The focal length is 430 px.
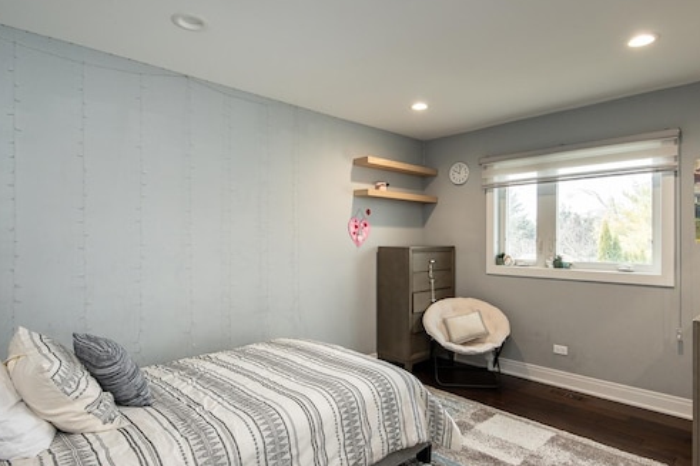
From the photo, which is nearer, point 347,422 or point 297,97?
point 347,422

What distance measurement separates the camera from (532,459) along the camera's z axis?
8.30ft

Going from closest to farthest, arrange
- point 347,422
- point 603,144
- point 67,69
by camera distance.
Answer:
point 347,422
point 67,69
point 603,144

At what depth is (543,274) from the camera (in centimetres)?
387

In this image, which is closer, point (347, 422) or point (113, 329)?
point (347, 422)

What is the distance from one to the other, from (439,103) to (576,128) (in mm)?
1231

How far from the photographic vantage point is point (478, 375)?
410 centimetres

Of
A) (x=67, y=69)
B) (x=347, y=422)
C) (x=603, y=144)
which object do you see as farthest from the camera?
(x=603, y=144)

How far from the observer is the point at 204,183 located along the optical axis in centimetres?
321

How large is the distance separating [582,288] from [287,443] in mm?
2916

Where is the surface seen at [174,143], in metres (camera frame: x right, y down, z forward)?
(-1.22, -0.63, 3.06)

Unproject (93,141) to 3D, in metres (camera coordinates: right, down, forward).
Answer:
(-1.57, -0.56, 2.72)

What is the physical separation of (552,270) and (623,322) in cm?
70

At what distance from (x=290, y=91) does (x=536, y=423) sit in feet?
10.1

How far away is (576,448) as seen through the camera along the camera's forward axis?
2652 mm

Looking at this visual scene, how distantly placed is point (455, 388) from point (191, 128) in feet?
9.93

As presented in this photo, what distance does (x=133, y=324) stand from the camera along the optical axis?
2.86 metres

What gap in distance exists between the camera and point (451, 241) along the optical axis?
4.62 m

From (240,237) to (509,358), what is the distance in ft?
9.11

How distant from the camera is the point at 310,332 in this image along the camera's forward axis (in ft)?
12.7

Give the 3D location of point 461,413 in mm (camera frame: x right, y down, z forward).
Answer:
(839, 1363, 3192)

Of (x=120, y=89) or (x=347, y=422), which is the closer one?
(x=347, y=422)

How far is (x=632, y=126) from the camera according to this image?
11.0 ft
